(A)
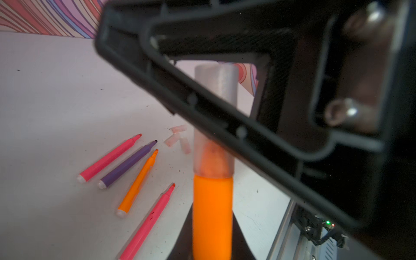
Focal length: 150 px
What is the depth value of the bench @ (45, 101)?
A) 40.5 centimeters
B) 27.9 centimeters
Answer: B
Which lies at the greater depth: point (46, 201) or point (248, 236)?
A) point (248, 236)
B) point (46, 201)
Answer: A
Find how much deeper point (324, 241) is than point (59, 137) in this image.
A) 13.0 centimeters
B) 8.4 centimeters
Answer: B
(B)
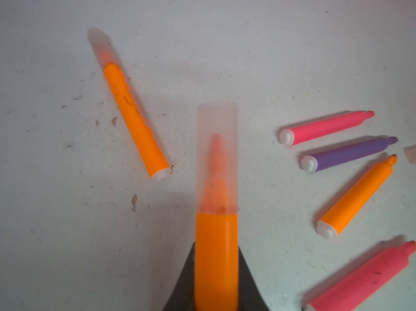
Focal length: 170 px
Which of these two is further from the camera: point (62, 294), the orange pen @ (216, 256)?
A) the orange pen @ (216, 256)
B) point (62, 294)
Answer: B
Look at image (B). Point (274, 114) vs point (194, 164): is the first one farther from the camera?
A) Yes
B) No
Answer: A
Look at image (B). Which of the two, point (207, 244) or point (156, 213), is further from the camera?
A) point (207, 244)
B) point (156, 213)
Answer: B
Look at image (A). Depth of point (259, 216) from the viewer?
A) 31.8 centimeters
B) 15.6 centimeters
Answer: A
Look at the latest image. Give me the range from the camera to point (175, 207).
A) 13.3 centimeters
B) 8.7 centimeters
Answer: A
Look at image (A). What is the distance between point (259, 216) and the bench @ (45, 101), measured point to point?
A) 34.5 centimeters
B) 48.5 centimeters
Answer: B
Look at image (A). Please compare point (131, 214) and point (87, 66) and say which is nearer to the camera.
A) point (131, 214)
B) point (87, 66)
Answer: A
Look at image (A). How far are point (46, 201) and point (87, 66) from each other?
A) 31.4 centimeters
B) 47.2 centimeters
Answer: A
